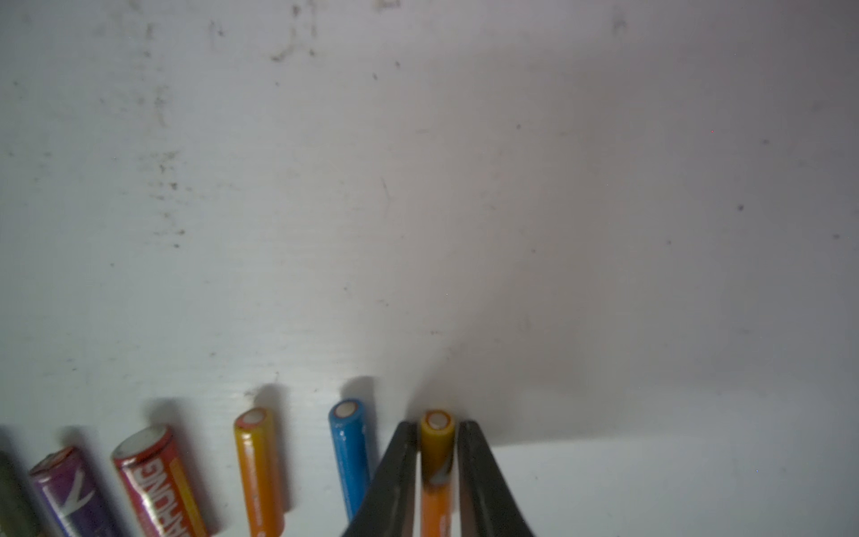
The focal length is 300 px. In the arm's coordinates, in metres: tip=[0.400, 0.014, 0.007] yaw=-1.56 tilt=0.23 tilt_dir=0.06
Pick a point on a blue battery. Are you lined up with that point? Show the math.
Blue battery: pixel (347, 412)
Where the gripper would land: (431, 439)
Offset right in the image ≈ -0.024 m
Offset up in the image ≈ 0.012 m
Image right, in the arm's axes = (cos(yaw), sin(yaw)) = (cos(-1.56), sin(-1.56)) = (0.011, -1.000)
Image up, in the arm's axes = (-sin(yaw), cos(yaw)) = (1.000, 0.011)
Move = offset right × image right + offset up × image up = -0.024 × (0.011, -1.000) + 0.012 × (1.000, 0.011) = (0.012, 0.024) m
Target = tip + move = (0.400, 0.014) + (0.012, 0.024) = (0.412, 0.038) m
Distance to move = √(0.012² + 0.024²) = 0.027 m
Lined up (within 0.02 m)? 0.027 ≥ 0.02, so no
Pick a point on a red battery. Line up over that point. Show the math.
Red battery: pixel (144, 457)
Where the gripper would land: (431, 439)
Offset right in the image ≈ -0.082 m
Offset up in the image ≈ 0.001 m
Image right, in the arm's axes = (cos(yaw), sin(yaw)) = (cos(-1.56), sin(-1.56)) = (0.011, -1.000)
Image up, in the arm's axes = (-sin(yaw), cos(yaw)) = (1.000, 0.011)
Move = offset right × image right + offset up × image up = -0.082 × (0.011, -1.000) + 0.001 × (1.000, 0.011) = (0.000, 0.082) m
Target = tip + move = (0.400, 0.014) + (0.000, 0.082) = (0.400, 0.096) m
Distance to move = √(0.000² + 0.082²) = 0.082 m
Already lined up (within 0.02 m)? 0.082 ≥ 0.02, so no
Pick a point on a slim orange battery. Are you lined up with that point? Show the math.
Slim orange battery: pixel (255, 424)
Where the gripper would land: (431, 439)
Offset right in the image ≈ -0.050 m
Offset up in the image ≈ 0.010 m
Image right, in the arm's axes = (cos(yaw), sin(yaw)) = (cos(-1.56), sin(-1.56)) = (0.011, -1.000)
Image up, in the arm's axes = (-sin(yaw), cos(yaw)) = (1.000, 0.011)
Move = offset right × image right + offset up × image up = -0.050 × (0.011, -1.000) + 0.010 × (1.000, 0.011) = (0.009, 0.050) m
Target = tip + move = (0.400, 0.014) + (0.009, 0.050) = (0.409, 0.064) m
Distance to move = √(0.009² + 0.050²) = 0.051 m
Lined up (within 0.02 m)? 0.051 ≥ 0.02, so no
